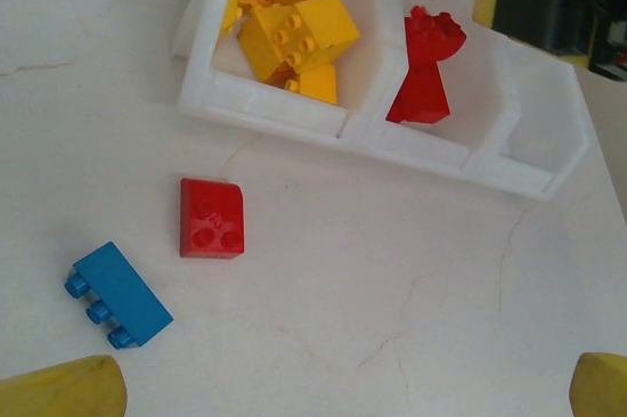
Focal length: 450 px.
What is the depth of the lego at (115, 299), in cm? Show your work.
Actual size ≈ 4.7 cm
Opposite edges: (83, 258), (148, 340)
Apparent size = √((148 − 83)² + (340 − 258)²) = 105 px
Depth = focal length × actual size / apparent size = 450 × 4.7 / 105 = 20.1 cm
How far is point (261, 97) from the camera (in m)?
0.264
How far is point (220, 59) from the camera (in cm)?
30.3
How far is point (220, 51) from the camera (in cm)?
30.5
